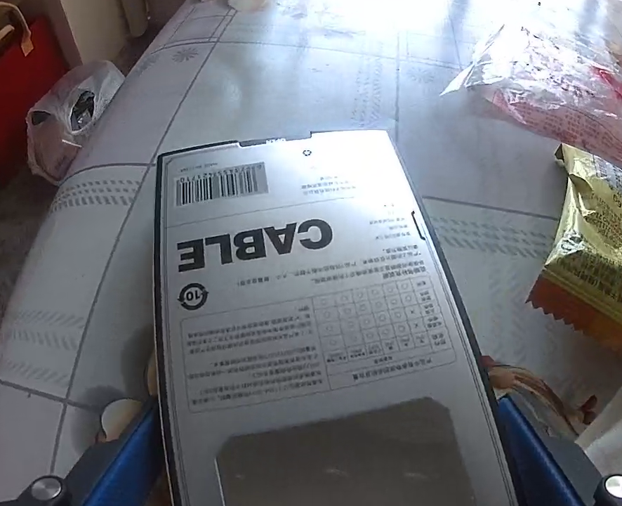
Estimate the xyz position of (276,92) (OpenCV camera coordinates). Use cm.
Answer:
(-1.7, -7.8, 20.1)

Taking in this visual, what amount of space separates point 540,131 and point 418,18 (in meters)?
0.118

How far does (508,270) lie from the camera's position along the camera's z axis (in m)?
0.151

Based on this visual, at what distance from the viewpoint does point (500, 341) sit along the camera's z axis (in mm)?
136

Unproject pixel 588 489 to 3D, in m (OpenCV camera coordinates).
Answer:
(0.055, 0.046, 0.064)

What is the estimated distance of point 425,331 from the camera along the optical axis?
0.343 feet

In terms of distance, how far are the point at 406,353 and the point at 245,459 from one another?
45 mm

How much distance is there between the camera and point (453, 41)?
23.6 cm

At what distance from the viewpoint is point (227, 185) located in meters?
0.137

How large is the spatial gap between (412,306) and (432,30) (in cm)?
21.1

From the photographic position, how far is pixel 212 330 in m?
0.106

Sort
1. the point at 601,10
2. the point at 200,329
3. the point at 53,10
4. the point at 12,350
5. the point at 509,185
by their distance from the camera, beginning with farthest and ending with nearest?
the point at 53,10 > the point at 601,10 > the point at 509,185 > the point at 12,350 > the point at 200,329

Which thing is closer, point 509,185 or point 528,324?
point 528,324

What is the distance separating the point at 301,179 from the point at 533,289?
8.0 centimetres

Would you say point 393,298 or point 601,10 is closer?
point 393,298

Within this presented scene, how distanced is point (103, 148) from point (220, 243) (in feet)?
0.348

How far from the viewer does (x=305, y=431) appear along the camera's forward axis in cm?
9.0

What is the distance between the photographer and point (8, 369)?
0.416ft

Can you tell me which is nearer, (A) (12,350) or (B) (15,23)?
(A) (12,350)

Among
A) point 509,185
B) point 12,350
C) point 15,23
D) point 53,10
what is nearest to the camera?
point 12,350

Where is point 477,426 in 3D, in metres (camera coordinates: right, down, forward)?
(0.038, 0.040, 0.089)

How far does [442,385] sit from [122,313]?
107 millimetres

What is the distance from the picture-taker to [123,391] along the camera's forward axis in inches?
4.90
